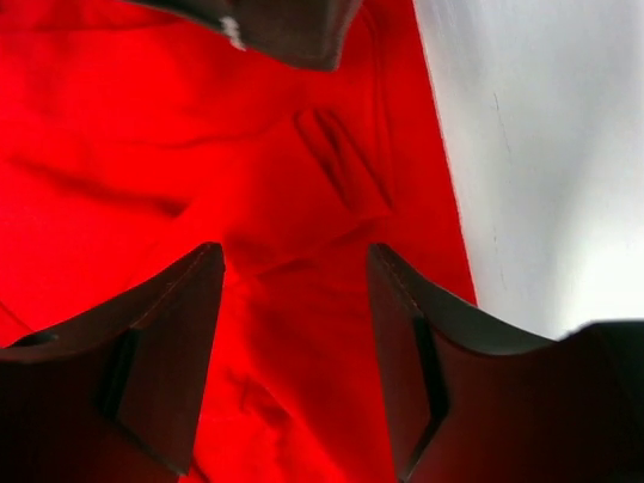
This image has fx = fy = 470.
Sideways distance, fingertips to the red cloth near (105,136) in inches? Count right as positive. -2.8
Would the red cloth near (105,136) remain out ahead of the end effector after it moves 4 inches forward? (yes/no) no
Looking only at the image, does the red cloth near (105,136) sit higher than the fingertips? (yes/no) yes
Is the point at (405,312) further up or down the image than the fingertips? down
